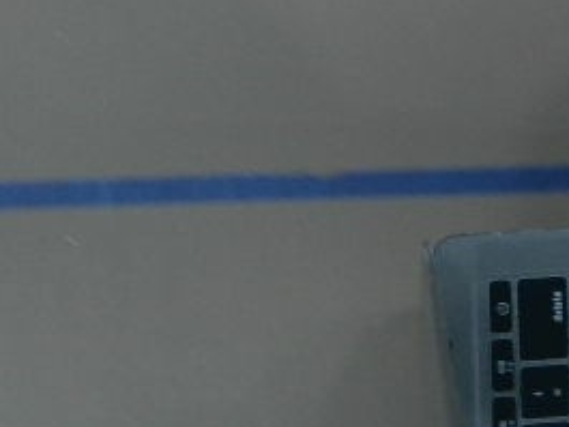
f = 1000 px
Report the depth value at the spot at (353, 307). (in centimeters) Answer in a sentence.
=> I'd say 37.3 centimetres.
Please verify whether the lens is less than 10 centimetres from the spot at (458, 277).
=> no
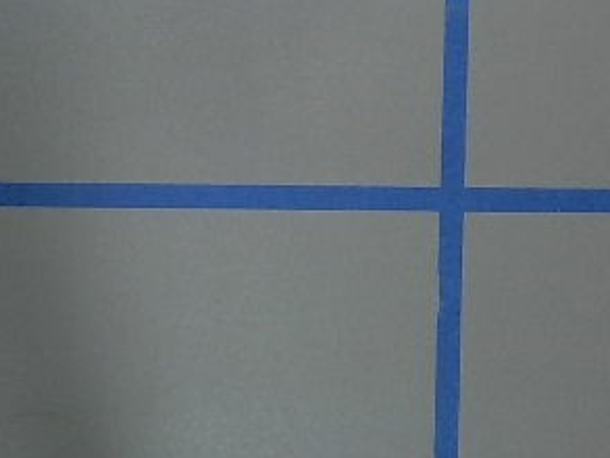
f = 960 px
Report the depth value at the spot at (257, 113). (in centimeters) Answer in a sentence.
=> I'd say 39.4 centimetres.
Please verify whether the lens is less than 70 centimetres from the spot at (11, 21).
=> yes
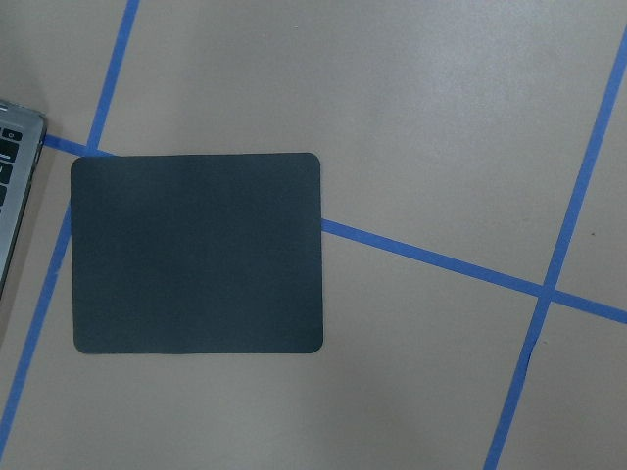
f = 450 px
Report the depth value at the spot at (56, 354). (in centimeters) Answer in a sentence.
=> I'd say 37.8 centimetres.
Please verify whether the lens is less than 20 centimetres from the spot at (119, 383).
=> no
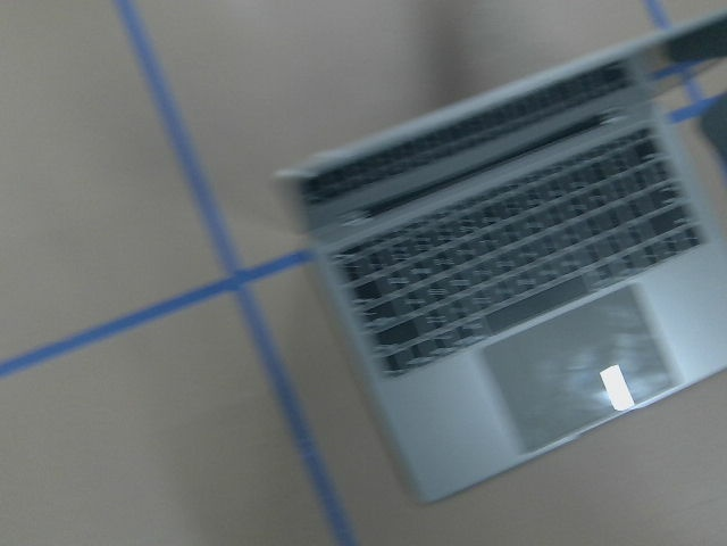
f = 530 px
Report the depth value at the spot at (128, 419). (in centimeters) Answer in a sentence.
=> I'd say 38.3 centimetres.
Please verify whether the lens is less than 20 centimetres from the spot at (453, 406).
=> no
